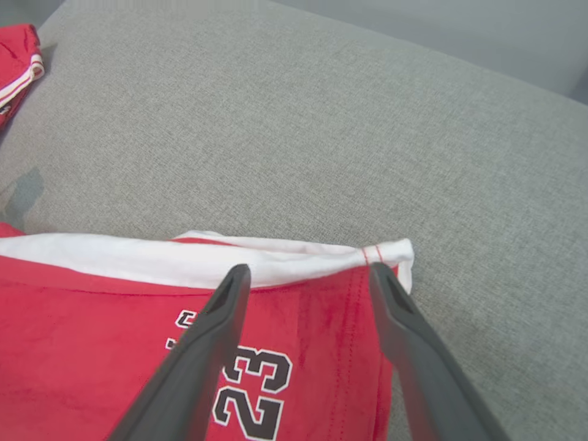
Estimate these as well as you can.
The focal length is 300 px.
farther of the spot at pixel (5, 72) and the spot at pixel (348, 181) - The spot at pixel (5, 72)
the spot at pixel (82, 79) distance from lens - 31.8 centimetres
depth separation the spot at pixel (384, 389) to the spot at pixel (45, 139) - 17.8 centimetres
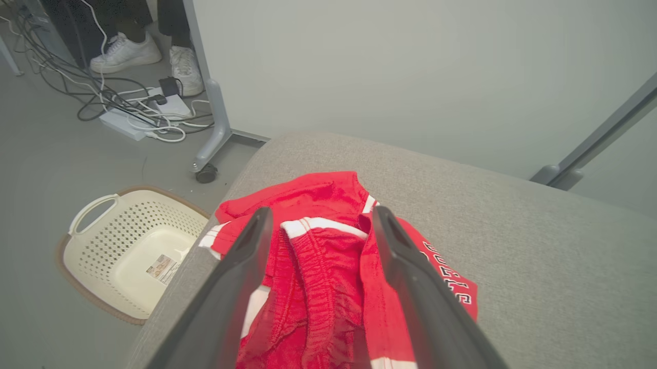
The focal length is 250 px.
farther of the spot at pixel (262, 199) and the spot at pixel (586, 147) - The spot at pixel (586, 147)
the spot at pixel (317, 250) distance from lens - 17.4 centimetres
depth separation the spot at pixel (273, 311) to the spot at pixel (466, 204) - 16.5 centimetres
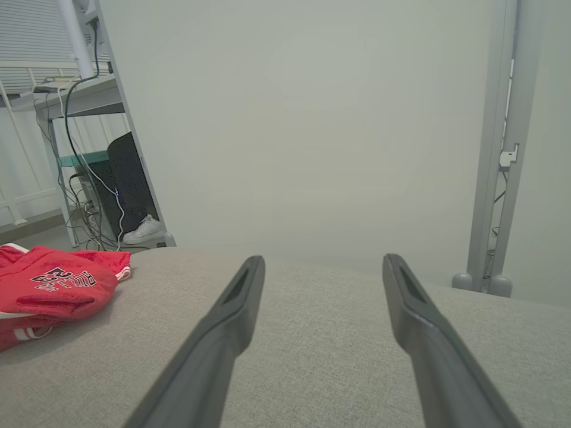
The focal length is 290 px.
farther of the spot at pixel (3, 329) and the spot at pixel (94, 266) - The spot at pixel (94, 266)
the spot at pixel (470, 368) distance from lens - 5.7 centimetres
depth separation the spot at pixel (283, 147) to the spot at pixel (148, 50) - 14.0 centimetres
